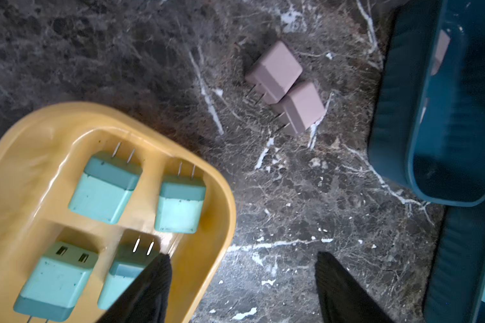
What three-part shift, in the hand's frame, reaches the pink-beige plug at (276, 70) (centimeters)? right: 3.4 cm, up: 5.0 cm, forward: 15.6 cm
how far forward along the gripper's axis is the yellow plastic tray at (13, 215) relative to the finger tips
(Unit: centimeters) 6.8 cm
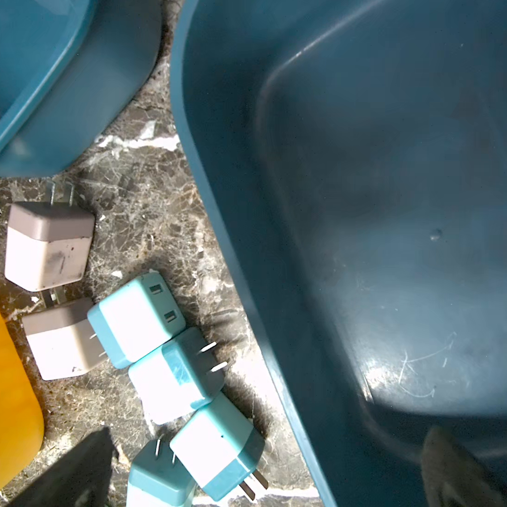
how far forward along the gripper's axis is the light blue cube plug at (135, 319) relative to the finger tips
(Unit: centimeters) 8.9 cm
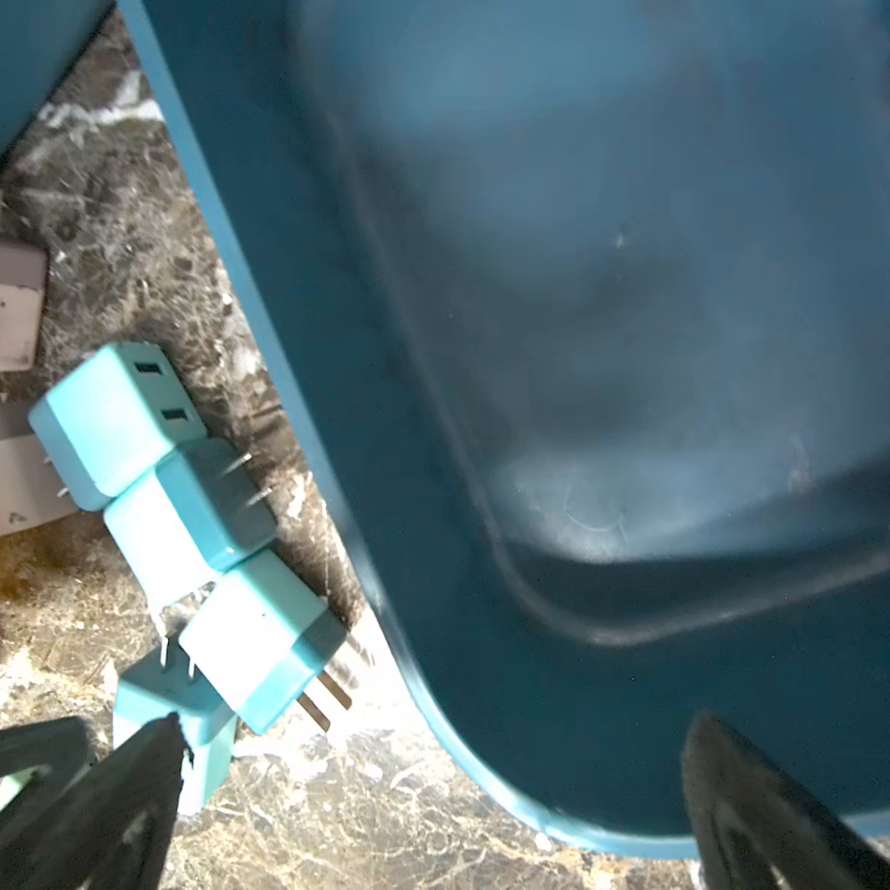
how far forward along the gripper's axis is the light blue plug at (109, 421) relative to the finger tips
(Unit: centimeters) 9.2 cm
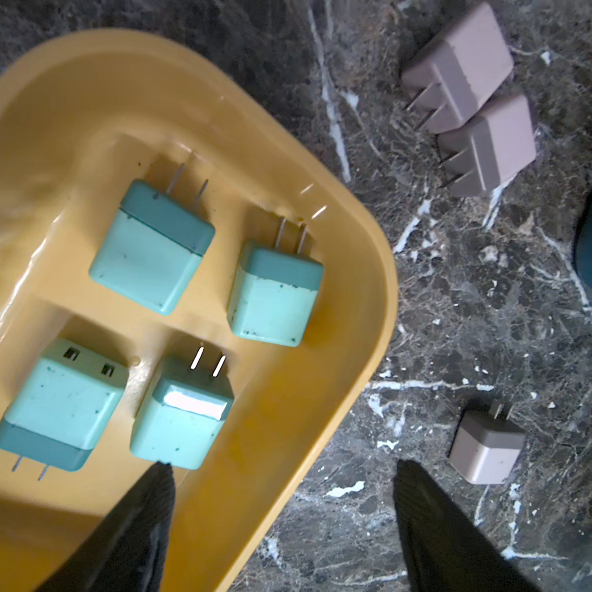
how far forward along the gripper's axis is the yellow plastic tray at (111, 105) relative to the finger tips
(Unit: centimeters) 8.9 cm
